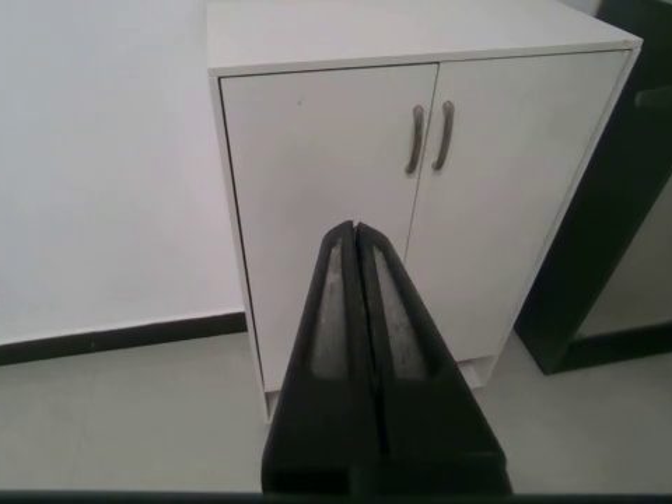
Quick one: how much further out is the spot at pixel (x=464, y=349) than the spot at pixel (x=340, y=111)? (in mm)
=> About 412mm.
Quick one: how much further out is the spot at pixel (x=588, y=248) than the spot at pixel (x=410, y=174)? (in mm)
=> About 299mm.
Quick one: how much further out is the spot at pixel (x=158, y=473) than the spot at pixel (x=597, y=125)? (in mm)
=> About 273mm.
